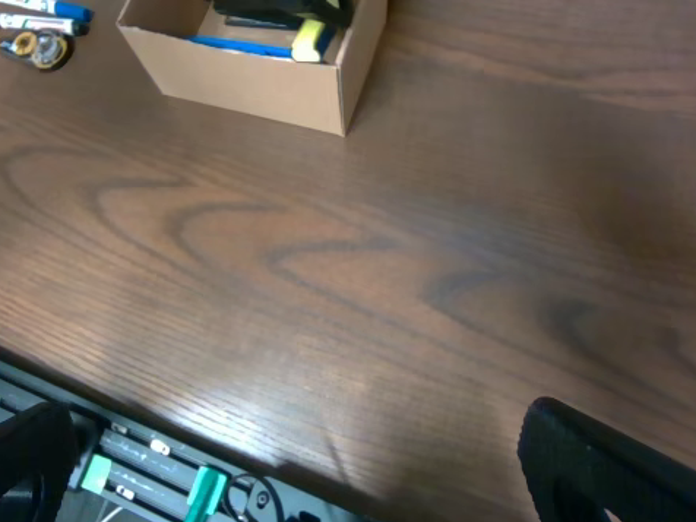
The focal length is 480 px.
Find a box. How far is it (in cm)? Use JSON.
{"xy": [291, 92], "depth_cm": 39.3}
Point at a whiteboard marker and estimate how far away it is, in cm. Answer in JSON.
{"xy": [6, 21], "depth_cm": 51.7}
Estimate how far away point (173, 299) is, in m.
0.41
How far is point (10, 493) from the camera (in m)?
0.09
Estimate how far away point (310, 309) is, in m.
0.40
